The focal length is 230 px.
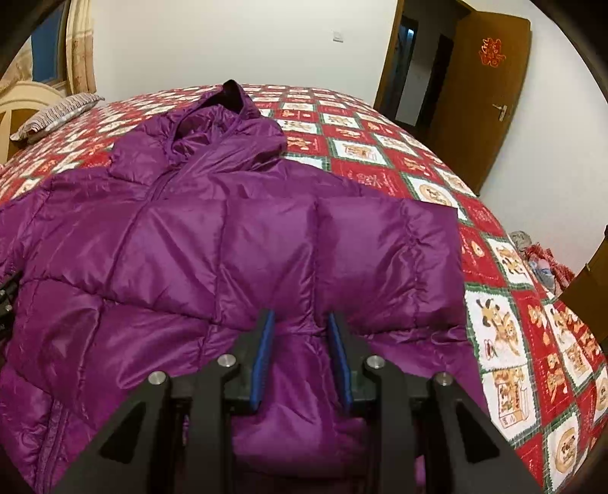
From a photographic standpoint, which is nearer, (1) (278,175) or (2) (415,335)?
(2) (415,335)

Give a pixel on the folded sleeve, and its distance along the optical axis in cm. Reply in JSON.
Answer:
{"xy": [342, 258], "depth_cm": 12.5}

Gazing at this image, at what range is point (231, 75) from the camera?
4.563ft

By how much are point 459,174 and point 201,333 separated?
7.760 ft

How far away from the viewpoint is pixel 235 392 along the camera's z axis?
6.4 centimetres

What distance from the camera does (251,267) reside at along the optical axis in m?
0.119

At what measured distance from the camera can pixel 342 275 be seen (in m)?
0.122

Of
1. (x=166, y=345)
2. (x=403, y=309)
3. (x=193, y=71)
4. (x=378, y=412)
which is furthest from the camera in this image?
(x=193, y=71)

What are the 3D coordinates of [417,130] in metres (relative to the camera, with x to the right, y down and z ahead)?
(2.013, -2.156, 3.084)

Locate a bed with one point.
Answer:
(505, 266)

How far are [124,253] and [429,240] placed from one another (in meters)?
0.197

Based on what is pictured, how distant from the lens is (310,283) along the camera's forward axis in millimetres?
121

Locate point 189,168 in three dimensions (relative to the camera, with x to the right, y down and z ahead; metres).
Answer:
(-0.097, -0.082, 0.182)

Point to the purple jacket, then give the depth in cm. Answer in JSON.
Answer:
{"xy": [235, 236], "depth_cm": 12.3}

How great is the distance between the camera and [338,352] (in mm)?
86

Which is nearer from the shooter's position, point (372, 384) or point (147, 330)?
point (372, 384)

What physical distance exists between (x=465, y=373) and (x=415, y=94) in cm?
423.1

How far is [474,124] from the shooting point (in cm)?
133.3

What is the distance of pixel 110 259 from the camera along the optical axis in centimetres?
10.9

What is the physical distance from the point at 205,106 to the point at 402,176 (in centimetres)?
29.4
